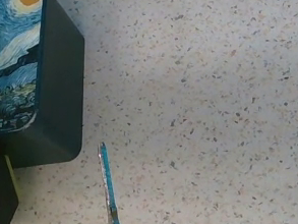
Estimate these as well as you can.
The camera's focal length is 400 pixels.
Which sits closer to the camera, the point at 249,208 or the point at 43,206, in this frame?
Answer:
The point at 249,208
Looking at this photo, what's the depth of the point at 244,213?
Answer:
~26.5 centimeters
The point at 236,13 vs the point at 47,104: is the first one farther from the camera?
Answer:
Yes
Can you tell how far the point at 25,10 is from the camera?
Answer:
~28.8 centimeters
Tell me the distance from the camera to the point at 272,58.
Answer:
~30.3 centimeters
Taking depth into account, what's the distance between the point at 244,213 and the point at 47,104?
Answer:
~14.9 centimeters
